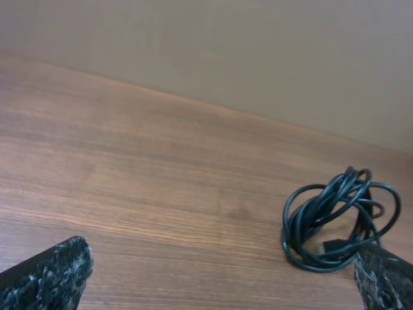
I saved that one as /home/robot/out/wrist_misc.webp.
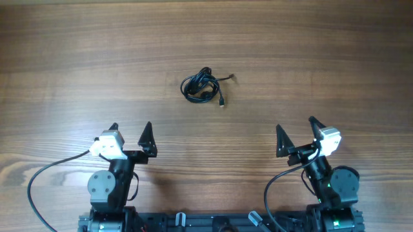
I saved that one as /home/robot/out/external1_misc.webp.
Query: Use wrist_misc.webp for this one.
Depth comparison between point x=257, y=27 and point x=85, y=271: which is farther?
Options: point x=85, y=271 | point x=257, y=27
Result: point x=257, y=27
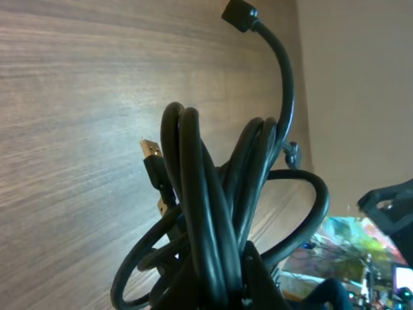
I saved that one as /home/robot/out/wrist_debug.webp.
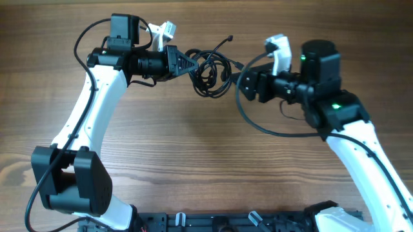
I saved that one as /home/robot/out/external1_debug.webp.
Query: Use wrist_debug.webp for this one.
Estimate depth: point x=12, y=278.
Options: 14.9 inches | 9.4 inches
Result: 9.4 inches
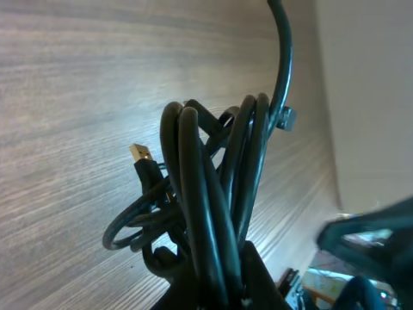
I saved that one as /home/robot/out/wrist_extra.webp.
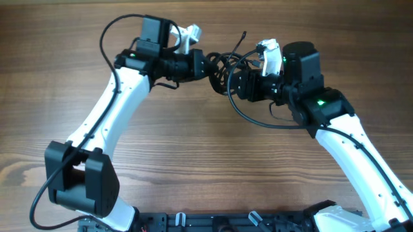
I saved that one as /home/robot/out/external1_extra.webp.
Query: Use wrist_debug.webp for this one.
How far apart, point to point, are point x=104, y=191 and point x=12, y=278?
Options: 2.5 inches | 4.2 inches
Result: 4.2 inches
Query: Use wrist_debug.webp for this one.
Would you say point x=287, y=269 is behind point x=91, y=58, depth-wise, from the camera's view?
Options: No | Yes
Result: Yes
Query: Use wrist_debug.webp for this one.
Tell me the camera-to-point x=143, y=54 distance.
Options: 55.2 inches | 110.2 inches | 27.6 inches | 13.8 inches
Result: 13.8 inches
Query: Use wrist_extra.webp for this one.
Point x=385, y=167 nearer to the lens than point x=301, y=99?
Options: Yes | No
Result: No
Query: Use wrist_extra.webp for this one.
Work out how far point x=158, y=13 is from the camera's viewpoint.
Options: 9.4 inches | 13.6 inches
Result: 13.6 inches
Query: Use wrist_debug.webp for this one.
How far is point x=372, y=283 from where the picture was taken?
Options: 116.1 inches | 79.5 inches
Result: 79.5 inches
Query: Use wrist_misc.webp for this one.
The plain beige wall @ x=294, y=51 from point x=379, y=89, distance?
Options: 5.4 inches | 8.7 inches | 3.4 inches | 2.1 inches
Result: 8.7 inches
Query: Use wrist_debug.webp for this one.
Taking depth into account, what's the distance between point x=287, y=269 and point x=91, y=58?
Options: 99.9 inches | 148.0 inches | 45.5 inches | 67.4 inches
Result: 99.9 inches
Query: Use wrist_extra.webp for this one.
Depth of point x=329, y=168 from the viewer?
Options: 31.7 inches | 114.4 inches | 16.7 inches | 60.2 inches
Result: 31.7 inches
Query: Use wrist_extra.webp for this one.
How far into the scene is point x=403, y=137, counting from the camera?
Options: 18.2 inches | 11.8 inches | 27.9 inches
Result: 27.9 inches
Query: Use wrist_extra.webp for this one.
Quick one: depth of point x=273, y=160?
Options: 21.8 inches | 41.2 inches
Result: 21.8 inches
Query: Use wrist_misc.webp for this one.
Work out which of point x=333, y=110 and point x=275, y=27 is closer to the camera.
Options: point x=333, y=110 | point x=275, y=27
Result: point x=275, y=27
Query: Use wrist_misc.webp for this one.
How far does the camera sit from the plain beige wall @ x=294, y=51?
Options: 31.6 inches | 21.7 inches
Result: 21.7 inches
